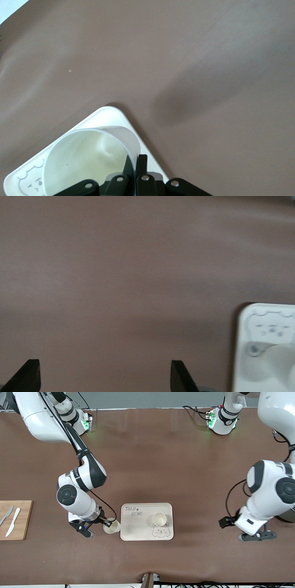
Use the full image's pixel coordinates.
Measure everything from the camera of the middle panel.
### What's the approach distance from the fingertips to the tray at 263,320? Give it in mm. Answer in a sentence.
Measured along the approach axis, the fingertips are short of the tray at 263,320 by 246 millimetres.

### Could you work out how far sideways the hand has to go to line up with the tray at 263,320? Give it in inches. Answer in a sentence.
Compared with the fingertips, the tray at 263,320 sits off to the side by 11.0 inches right.

